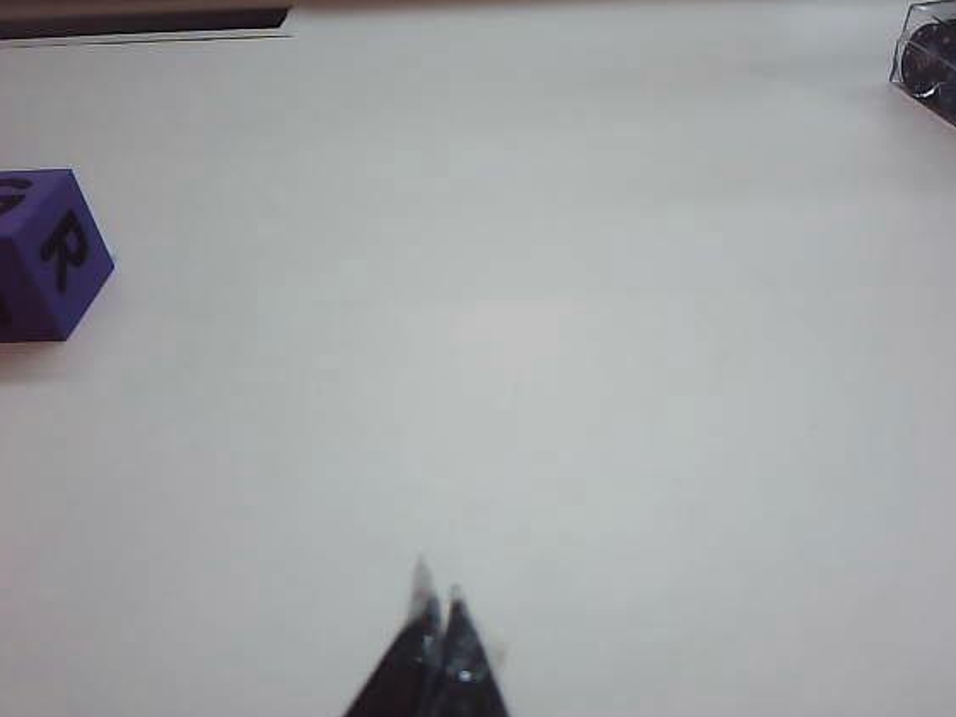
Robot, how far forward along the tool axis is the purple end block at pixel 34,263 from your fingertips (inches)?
7.6
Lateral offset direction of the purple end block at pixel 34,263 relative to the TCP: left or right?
left
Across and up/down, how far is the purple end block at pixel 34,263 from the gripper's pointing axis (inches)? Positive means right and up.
-6.9, -2.2
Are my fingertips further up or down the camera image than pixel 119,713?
up
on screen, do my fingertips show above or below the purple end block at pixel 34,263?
below
